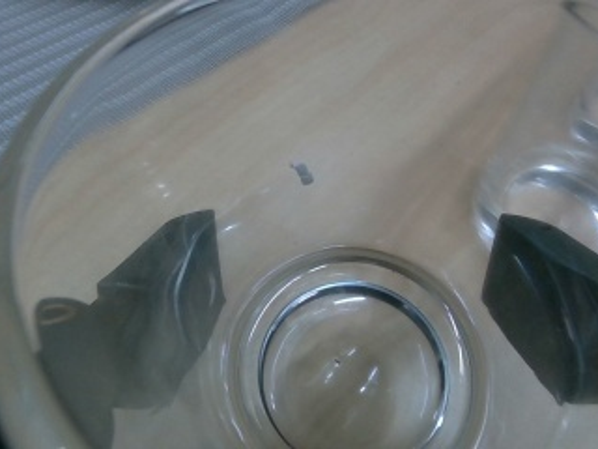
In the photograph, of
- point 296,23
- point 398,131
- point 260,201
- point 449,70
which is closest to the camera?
point 260,201

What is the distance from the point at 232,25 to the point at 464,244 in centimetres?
18.1

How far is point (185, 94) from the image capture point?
0.671 ft

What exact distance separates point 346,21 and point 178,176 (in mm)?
144

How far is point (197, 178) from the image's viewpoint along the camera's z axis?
175mm

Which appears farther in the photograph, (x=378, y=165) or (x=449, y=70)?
(x=449, y=70)

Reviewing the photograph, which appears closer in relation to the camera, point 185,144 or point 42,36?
point 185,144

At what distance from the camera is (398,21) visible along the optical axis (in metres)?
0.240

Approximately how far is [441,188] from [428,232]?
2.6cm

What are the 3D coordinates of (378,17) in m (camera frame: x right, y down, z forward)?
(0.048, -0.125, 0.242)

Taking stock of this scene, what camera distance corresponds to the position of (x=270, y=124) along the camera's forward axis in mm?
193

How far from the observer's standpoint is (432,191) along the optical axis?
171mm

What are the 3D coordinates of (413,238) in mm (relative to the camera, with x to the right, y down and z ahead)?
(45, 6, 157)

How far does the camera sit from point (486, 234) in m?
0.158

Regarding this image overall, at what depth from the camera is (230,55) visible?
0.729 feet

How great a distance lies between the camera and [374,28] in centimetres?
23.5

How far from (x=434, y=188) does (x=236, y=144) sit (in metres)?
0.090

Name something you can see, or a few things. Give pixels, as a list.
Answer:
- held glass (350, 345)
